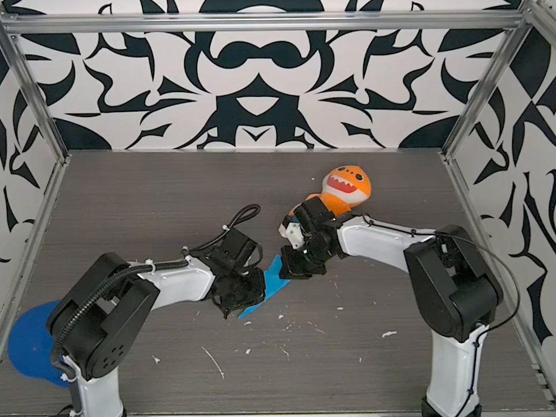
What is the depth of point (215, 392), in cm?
81.8
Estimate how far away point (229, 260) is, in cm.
76.3
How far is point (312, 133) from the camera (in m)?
1.247
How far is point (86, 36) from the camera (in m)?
0.999
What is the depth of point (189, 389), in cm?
82.3
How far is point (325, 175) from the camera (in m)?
1.107
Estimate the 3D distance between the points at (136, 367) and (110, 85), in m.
0.719
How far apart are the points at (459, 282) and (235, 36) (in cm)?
74.9
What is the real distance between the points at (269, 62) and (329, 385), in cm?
77.4
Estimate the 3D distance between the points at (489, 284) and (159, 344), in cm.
63.1
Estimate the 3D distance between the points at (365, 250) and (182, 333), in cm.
44.6
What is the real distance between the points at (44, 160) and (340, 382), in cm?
103.0
